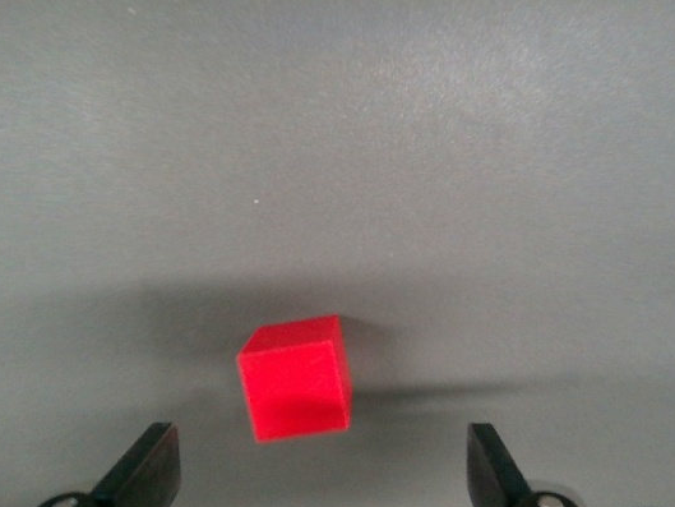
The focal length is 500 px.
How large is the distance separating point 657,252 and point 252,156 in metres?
0.17

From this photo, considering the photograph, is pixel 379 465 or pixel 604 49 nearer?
pixel 604 49

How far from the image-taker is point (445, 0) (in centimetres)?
18.8

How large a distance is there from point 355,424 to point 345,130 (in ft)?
0.40

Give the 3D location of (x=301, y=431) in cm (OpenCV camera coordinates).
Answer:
(-1.3, 6.3, 17.3)

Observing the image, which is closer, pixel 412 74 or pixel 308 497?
pixel 412 74

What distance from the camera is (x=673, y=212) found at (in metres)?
0.19

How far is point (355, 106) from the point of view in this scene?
19.4 centimetres

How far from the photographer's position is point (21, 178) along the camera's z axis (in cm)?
20.3

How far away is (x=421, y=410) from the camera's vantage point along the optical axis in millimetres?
207

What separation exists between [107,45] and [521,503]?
208 mm

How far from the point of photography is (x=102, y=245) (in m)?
0.20

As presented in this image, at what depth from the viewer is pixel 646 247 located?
195 mm

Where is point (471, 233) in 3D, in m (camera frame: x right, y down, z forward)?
(0.054, -0.008, 0.197)

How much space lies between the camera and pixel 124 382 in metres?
0.21

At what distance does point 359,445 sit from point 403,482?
0.03 metres

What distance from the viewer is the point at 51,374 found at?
0.696 feet

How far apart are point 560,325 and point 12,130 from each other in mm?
236

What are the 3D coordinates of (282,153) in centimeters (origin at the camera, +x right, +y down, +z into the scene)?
(-2.2, -3.9, 19.7)

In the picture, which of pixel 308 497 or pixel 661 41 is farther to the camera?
pixel 308 497

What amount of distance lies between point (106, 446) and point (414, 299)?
0.15 m
